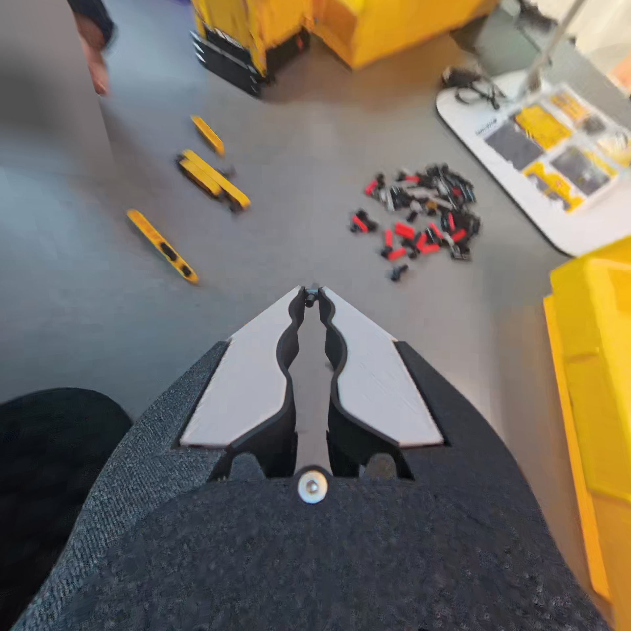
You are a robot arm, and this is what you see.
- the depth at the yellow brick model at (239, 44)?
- 24 cm
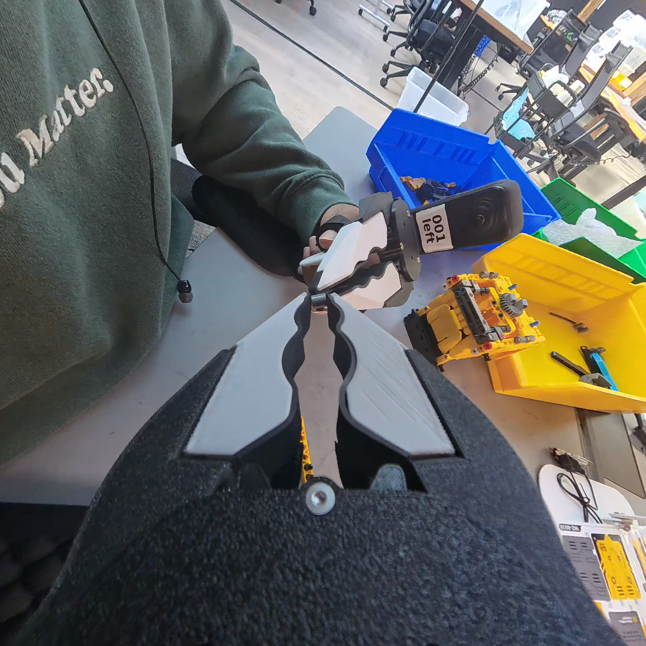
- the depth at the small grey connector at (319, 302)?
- 15 cm
